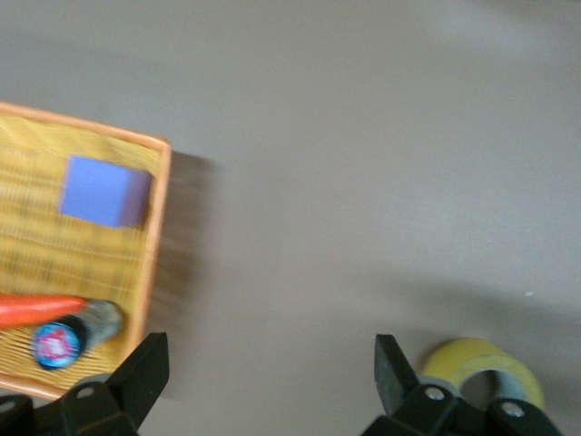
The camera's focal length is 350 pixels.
The gripper's remaining advance to be level with the basket at (53,252) is 24.8 centimeters.
The sideways and vertical offset from the gripper's axis to the basket at (53,252) is 27.4 centimeters left and 0.5 centimeters up.
Distance from the fingertips to the tape at (465,358): 29.5 centimeters.
